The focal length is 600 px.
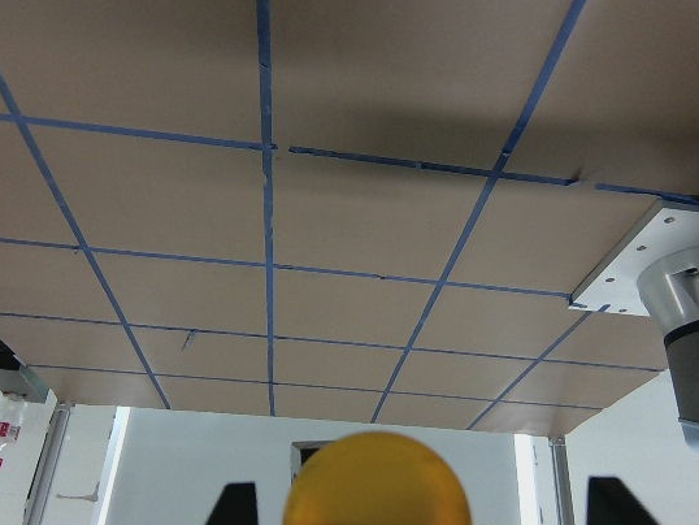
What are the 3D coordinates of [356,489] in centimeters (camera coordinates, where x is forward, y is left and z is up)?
(11.7, -0.1, -4.4)

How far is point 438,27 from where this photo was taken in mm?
485

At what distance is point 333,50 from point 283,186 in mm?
198

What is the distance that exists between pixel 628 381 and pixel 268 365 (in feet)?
2.324

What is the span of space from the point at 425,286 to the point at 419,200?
20.5cm

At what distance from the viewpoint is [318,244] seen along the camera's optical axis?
2.545ft

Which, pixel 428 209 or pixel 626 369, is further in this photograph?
pixel 626 369

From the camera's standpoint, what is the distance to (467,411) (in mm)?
1363

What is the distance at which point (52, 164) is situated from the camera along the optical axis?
0.662 m

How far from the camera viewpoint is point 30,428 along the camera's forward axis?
1411 mm

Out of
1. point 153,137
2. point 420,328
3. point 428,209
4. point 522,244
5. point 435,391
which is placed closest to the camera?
point 153,137

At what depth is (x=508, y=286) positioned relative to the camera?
846 mm

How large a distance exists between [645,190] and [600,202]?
47mm

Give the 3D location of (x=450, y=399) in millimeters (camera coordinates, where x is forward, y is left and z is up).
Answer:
(1291, -219, -298)

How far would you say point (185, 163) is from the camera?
2.126ft

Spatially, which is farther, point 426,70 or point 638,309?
point 638,309

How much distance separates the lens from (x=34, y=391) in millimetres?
1362
